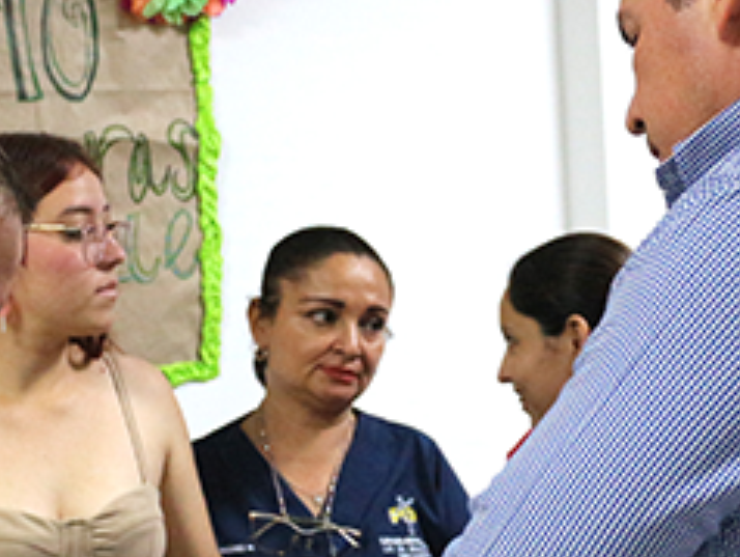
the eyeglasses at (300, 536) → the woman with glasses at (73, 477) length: 1.5 ft
